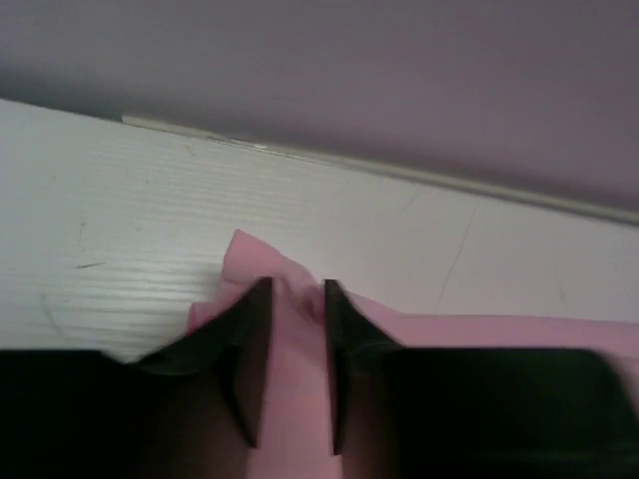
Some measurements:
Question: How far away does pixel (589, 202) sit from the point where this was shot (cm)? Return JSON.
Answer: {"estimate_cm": 31.3}

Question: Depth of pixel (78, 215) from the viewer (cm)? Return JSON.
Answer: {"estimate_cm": 19.9}

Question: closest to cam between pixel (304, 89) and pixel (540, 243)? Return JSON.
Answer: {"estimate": "pixel (304, 89)"}

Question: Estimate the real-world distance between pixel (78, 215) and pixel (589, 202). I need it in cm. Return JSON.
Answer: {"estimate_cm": 36.3}

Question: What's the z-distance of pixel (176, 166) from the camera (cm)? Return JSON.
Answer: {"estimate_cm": 21.9}

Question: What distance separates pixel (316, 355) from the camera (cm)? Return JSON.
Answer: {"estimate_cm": 20.4}

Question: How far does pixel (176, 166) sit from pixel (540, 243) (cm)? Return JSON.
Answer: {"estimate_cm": 26.2}

